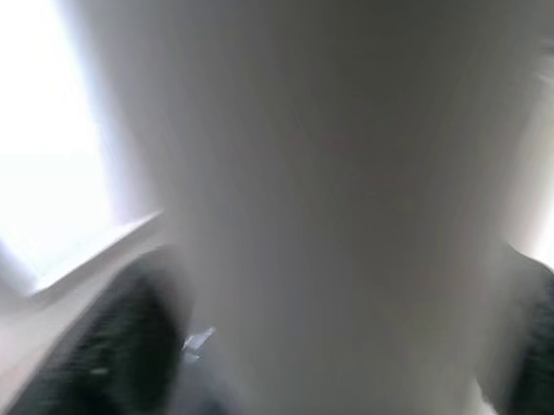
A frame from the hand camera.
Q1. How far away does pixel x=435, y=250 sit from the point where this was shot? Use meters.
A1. 0.050 m

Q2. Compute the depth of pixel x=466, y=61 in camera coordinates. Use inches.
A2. 1.5 in

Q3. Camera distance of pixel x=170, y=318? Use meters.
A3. 0.076 m

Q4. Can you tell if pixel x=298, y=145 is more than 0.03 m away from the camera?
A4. yep

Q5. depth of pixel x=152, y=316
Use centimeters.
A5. 7.2 cm

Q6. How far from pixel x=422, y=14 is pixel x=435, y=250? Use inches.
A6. 1.1 in

